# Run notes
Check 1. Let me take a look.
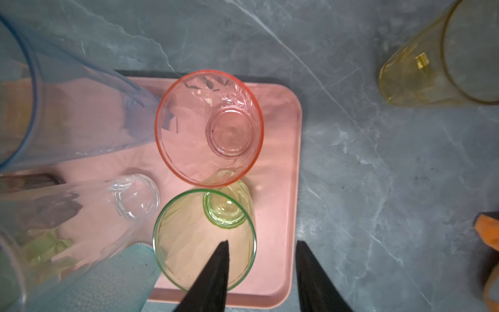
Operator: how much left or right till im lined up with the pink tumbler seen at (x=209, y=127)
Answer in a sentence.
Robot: Centering the tool tip on the pink tumbler seen at (x=209, y=127) calls for a sideways translation of 6.2 cm to the left.
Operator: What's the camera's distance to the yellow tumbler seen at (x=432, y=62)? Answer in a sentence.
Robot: The distance from the camera to the yellow tumbler seen at (x=432, y=62) is 13.5 cm.
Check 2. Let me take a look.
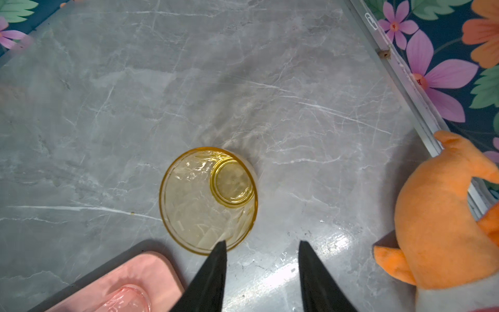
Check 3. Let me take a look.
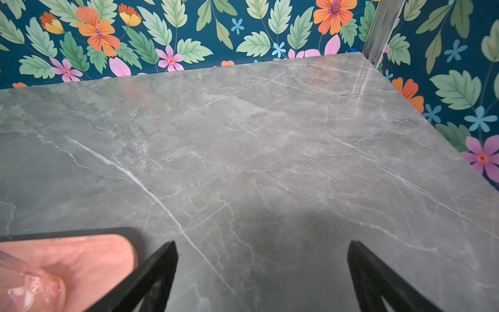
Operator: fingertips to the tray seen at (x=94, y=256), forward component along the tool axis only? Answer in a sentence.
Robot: To be level with the tray seen at (x=94, y=256), the gripper must still advance 4.3 cm.
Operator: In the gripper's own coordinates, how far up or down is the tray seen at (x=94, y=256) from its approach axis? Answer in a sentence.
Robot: In the eye-in-hand camera, the up/down gap between the gripper's aim and the tray seen at (x=94, y=256) is 6.7 cm down.
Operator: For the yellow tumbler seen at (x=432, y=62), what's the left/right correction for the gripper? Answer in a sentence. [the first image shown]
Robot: With respect to the gripper tips, the lateral displacement of the yellow tumbler seen at (x=432, y=62) is 13.4 cm to the right.
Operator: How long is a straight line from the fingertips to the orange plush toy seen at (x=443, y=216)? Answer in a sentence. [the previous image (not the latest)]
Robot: From the fingertips, the distance to the orange plush toy seen at (x=443, y=216) comes to 18.4 cm.
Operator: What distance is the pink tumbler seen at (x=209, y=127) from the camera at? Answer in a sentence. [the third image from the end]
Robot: The camera sees the pink tumbler seen at (x=209, y=127) at a depth of 22.3 cm.
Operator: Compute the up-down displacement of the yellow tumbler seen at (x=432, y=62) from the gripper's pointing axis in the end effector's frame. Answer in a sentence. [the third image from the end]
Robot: On the wrist cam picture, the yellow tumbler seen at (x=432, y=62) is away from where the fingers aim, vertically, by 8.4 cm up.
